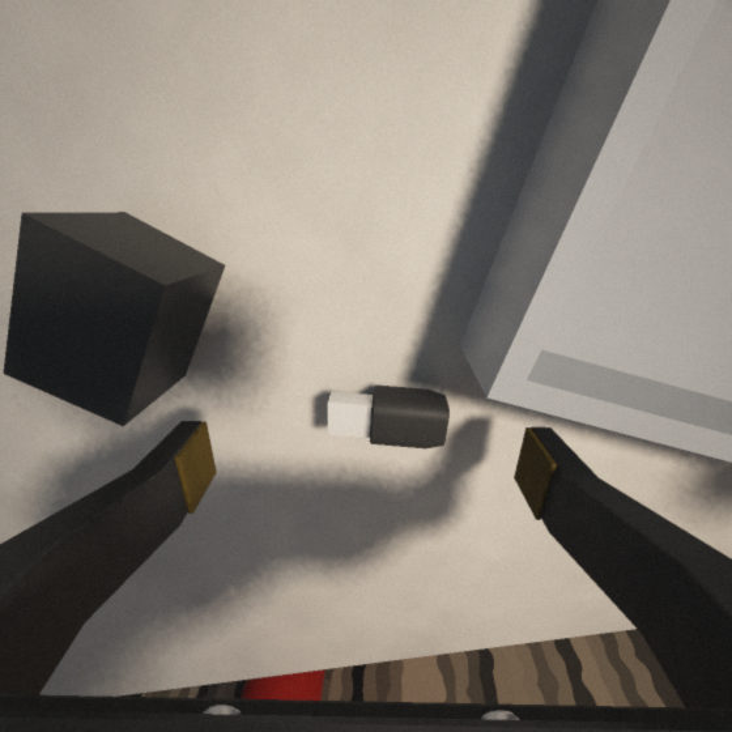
For the TCP to aim directly at the plug, the required in-plane correction is 0.9 centimetres to the right and 0.9 centimetres up.
For the TCP to aim directly at the block, the required in-plane correction is 6.6 centimetres to the left and 4.8 centimetres up.
For the TCP to aim directly at pixel x=375, y=1, the required in-plane correction is 0.2 centimetres to the right and 11.9 centimetres up.
For the TCP to aim directly at pixel x=404, y=307, the required in-plane correction is 1.3 centimetres to the right and 4.0 centimetres up.
For the TCP to aim directly at pixel x=507, y=258, the required in-plane correction is 4.1 centimetres to the right and 5.8 centimetres up.
